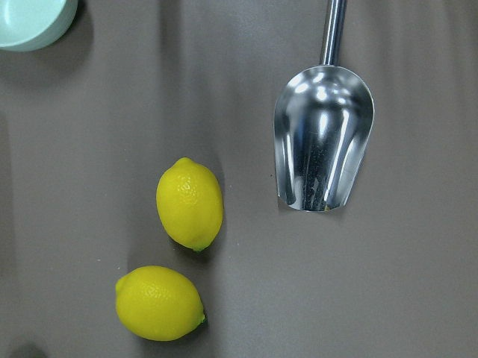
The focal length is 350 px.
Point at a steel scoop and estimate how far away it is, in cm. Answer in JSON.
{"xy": [322, 139], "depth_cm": 34.6}
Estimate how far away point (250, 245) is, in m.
0.378
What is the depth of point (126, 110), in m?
0.391
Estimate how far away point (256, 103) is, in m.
0.384
